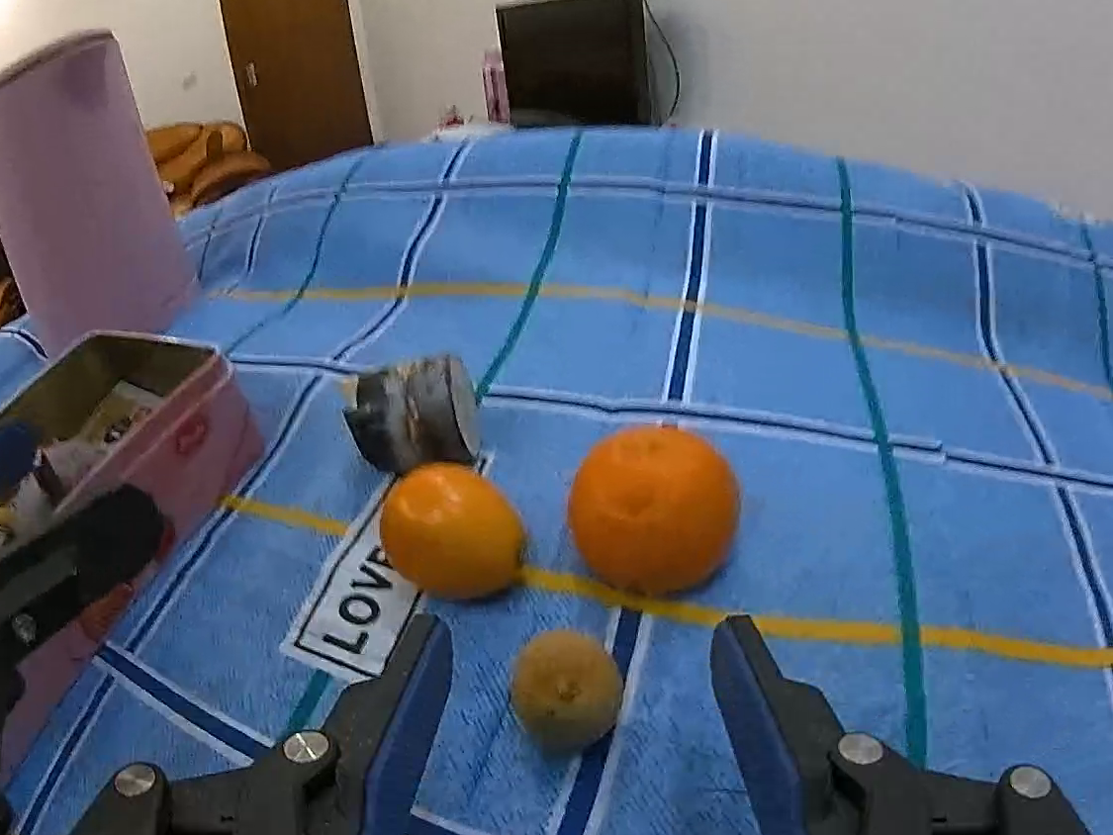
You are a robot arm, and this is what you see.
Is the tall container @ (x=84, y=284) nearer to the camera than the orange @ (x=656, y=503), or the other way round? The orange
What width must the gripper clear to close on the orange @ (x=656, y=503)? 0.044 m
